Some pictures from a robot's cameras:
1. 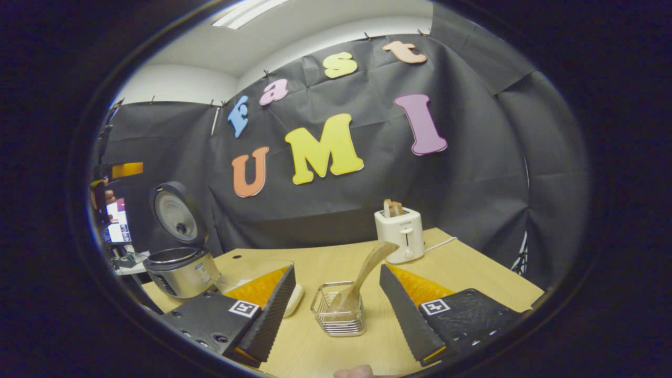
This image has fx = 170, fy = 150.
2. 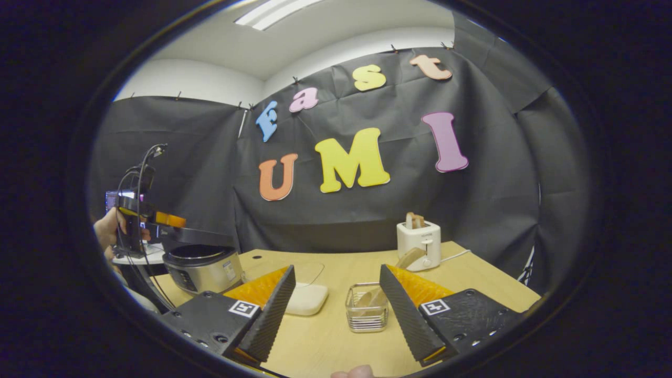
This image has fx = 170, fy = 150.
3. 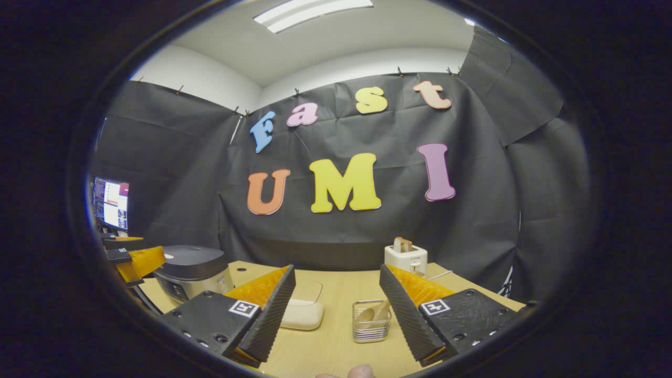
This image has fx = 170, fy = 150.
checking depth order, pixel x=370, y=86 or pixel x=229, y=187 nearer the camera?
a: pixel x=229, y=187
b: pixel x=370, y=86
b
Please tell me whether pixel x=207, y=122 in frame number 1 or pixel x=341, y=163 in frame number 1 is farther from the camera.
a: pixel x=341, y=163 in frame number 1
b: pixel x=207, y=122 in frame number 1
b
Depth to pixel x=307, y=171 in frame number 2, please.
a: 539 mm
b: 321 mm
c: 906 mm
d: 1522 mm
c
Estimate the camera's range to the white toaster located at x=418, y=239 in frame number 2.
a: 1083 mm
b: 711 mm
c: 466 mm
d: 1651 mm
c
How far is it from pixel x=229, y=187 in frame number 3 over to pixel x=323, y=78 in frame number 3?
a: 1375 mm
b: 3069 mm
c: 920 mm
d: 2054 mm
d
